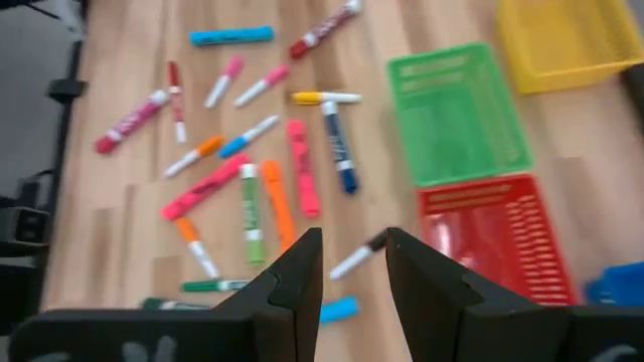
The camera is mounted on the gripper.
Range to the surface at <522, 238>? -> Maybe 32.5 cm.
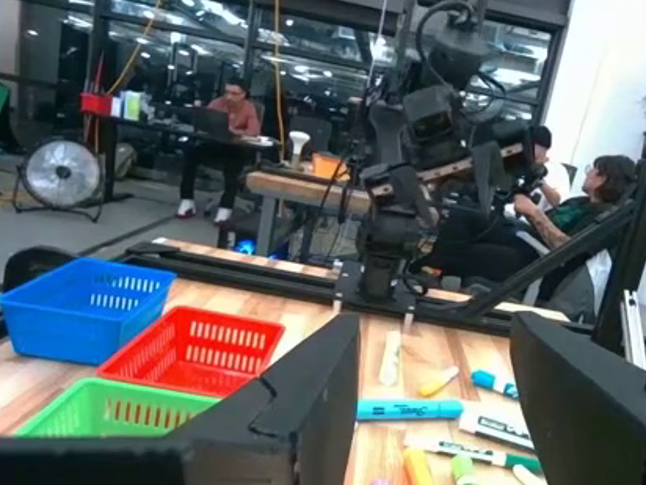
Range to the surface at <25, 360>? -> Maybe 51.2 cm.
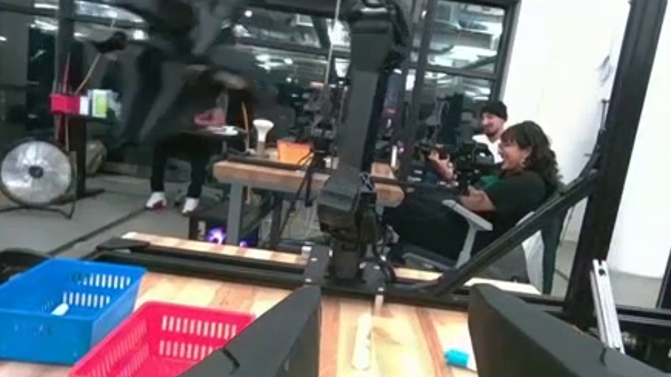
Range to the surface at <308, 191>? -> Maybe 193.8 cm.
